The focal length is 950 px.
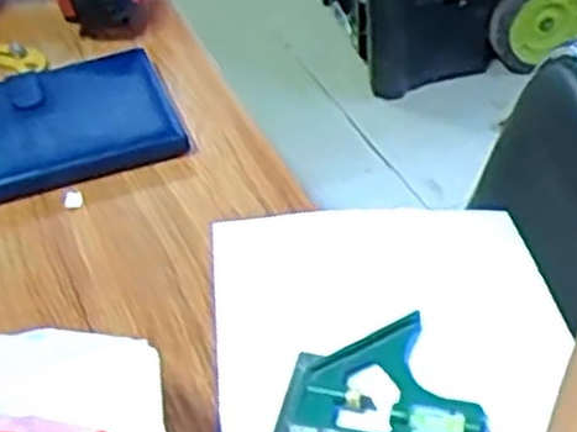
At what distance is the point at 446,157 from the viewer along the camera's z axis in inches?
70.50

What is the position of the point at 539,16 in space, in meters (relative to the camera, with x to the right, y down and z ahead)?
(0.501, -0.399, 1.908)

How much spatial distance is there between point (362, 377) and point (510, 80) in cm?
149.1

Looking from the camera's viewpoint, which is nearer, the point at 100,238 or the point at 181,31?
the point at 100,238

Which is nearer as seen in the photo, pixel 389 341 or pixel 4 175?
pixel 389 341

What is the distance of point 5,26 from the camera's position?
89.5 centimetres

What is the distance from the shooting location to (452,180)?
178.4 centimetres

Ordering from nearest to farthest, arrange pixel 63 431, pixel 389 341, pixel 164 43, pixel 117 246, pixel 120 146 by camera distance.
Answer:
pixel 63 431, pixel 389 341, pixel 117 246, pixel 120 146, pixel 164 43

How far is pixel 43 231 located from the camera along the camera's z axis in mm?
644

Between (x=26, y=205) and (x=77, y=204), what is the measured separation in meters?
0.035

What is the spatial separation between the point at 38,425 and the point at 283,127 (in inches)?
52.71

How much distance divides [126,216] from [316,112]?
1.167 meters

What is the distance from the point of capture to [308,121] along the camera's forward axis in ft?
5.810

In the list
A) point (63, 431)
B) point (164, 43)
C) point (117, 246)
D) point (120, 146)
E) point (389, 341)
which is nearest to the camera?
point (63, 431)

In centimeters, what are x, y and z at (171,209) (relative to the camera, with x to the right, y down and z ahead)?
(-8.3, -0.5, 67.2)

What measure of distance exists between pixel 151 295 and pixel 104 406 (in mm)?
167

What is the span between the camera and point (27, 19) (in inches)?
35.45

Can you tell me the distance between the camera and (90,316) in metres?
0.599

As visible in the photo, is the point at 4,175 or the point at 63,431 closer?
the point at 63,431

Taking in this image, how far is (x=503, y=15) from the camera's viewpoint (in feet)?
6.050

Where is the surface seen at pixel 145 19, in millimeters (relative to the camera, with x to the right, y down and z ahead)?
(-127, -175, 849)

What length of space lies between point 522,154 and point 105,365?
34.4 cm

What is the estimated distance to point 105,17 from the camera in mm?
832
